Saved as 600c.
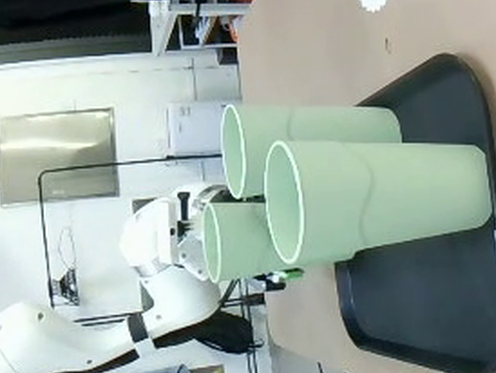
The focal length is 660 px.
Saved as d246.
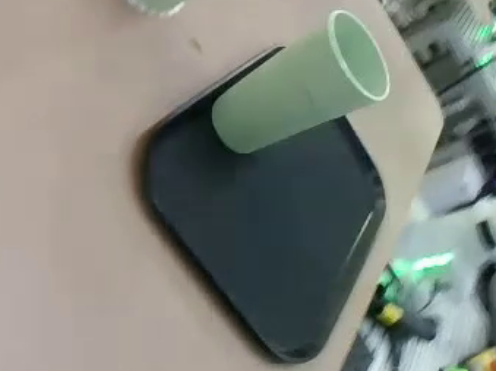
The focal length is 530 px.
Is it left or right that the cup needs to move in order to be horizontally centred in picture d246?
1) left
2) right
1
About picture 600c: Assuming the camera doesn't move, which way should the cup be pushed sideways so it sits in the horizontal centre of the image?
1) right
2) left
2
